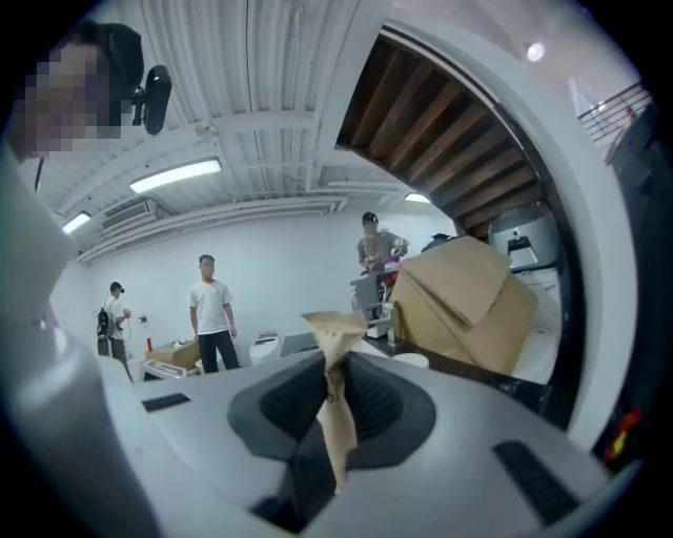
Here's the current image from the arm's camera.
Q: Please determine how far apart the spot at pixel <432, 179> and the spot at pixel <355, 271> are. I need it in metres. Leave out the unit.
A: 1.86
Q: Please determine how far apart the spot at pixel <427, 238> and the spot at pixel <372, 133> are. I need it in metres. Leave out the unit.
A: 2.73
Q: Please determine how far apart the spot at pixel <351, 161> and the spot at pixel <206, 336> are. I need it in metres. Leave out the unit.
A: 2.74
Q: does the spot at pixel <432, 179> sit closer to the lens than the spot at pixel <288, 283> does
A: Yes
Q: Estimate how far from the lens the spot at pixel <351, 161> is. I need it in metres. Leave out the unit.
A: 1.80
